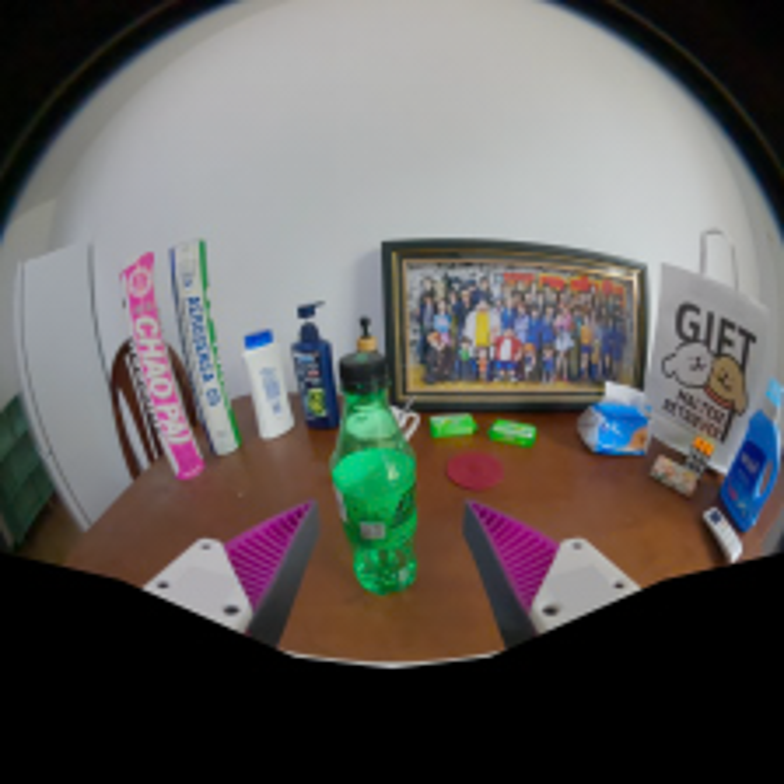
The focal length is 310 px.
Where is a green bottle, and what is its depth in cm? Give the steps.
Location: (372, 467)
Edge pixels: (334, 456), (414, 456)
Span in the image = 414 − 334 = 80 px
Real span ≈ 5.8 cm
Distance from the camera = focal length × real span / span in the image = 310 × 5.8 / 80 = 22.5 cm
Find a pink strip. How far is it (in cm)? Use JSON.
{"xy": [176, 435], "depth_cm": 41.3}
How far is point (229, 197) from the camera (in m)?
0.581
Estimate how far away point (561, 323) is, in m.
0.558
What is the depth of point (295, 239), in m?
0.622
